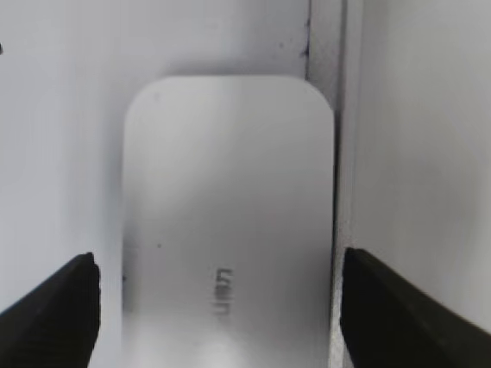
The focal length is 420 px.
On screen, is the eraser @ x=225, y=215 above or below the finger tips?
In the image, the eraser @ x=225, y=215 is above the finger tips.
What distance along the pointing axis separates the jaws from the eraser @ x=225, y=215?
Something like 8 mm.
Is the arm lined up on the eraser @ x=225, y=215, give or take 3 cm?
yes
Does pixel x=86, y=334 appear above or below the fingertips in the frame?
In the frame, pixel x=86, y=334 is below the fingertips.
